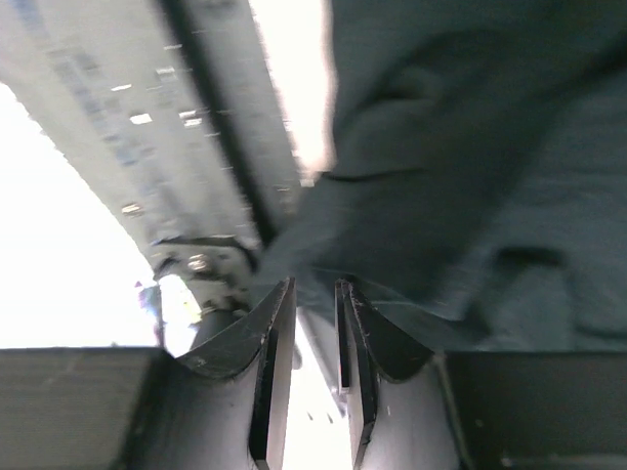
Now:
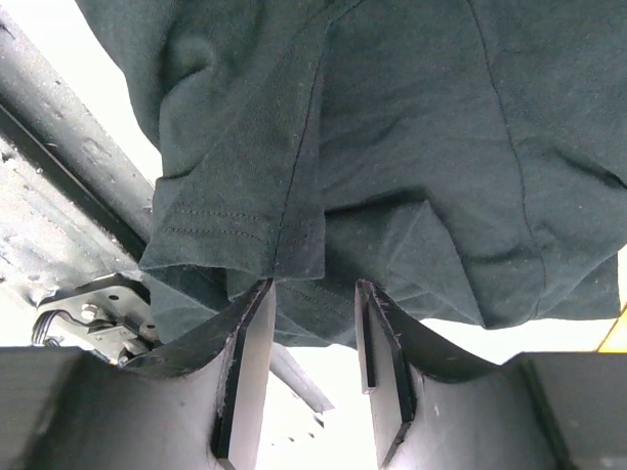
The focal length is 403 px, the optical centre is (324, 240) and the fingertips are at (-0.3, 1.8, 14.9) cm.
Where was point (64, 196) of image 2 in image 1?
[222, 161]
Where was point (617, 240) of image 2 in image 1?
out of view
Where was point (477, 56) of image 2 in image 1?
out of view
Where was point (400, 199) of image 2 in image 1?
[535, 255]
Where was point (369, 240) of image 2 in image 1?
[495, 287]
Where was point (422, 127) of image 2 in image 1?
[597, 203]
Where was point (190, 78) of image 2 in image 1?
[402, 102]
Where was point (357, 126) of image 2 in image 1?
[540, 187]
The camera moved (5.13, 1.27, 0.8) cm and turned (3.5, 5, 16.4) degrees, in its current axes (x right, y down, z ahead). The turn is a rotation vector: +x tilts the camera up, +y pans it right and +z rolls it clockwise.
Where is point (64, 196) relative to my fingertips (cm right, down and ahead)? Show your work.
Same point in image 1: (222, 161)
Lens distortion: small
With the camera's turn undone = (222, 161) rotated by (-3.5, -5, -16.4) degrees = (170, 222)
Disparity in x = 170 − 64 = 106 px
Pixels from centre = 170 − 324 = -154 px
Depth = (focal length × move right − pixels from centre × move ahead) / disparity = (403 × 5.13 − (-154) × 0.8) / 106 = (2067.39 − (-123.2)) / 106 = 2190.59 / 106 = 20.7 cm
Right of the camera ≈ -13.6 cm
Down from the camera ≈ -2.3 cm
From the fingertips = (right, down, depth) − fingertips = (-13.6, -2.3, 20.7) − (-0.3, 1.8, 14.9) = (-13.3, -4.1, 5.8) cm
Between the fingers? no
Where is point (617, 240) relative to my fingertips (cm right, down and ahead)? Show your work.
Same point in image 1: out of view, so can't triangulate
Depth by eye ≈ 23.3 cm
Right of the camera ≈ 17.2 cm
Down from the camera ≈ 0.0 cm
From the fingertips = (right, down, depth) − fingertips = (17.2, 0.0, 23.3) − (-0.3, 1.8, 14.9) = (17.5, -1.8, 8.4) cm
Between the fingers? no
